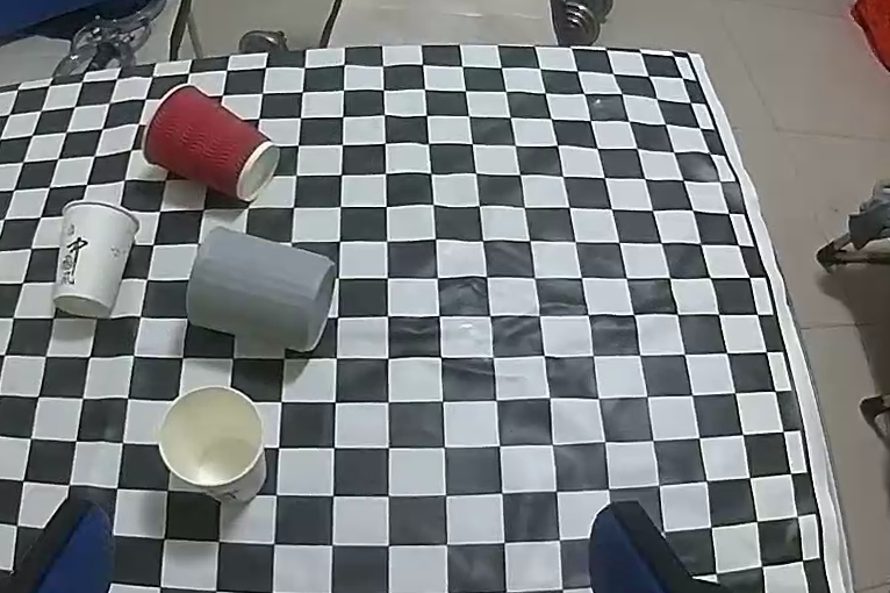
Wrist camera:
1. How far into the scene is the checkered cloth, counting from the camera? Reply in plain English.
Looking through the camera, the checkered cloth is about 0.590m away.
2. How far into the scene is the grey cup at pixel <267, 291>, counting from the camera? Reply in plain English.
Looking through the camera, the grey cup at pixel <267, 291> is about 0.533m away.
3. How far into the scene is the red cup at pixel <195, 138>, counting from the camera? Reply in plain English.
Looking through the camera, the red cup at pixel <195, 138> is about 0.613m away.
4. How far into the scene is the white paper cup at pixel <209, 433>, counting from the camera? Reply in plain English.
Looking through the camera, the white paper cup at pixel <209, 433> is about 0.477m away.
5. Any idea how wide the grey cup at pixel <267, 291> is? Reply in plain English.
A grasp on the grey cup at pixel <267, 291> requires a jaw opening of about 0.076m.
